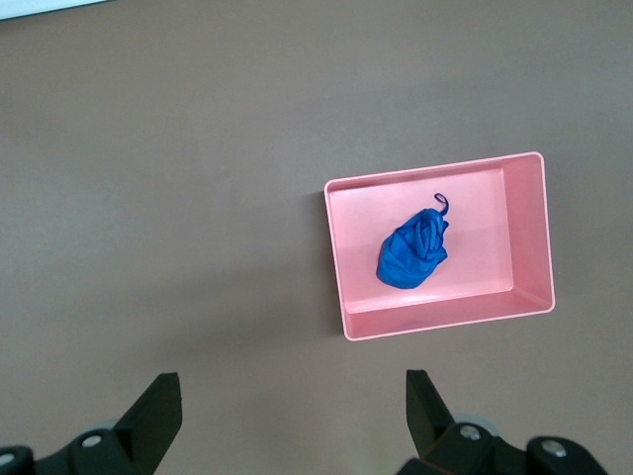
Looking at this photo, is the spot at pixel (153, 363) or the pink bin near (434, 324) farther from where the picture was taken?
spot at pixel (153, 363)
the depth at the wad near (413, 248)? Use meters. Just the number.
0.631
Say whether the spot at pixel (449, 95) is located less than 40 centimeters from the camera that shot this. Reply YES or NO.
NO
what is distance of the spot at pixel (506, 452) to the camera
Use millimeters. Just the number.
103
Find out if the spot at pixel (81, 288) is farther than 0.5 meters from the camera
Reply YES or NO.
YES
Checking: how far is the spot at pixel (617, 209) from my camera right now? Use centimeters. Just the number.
65.6
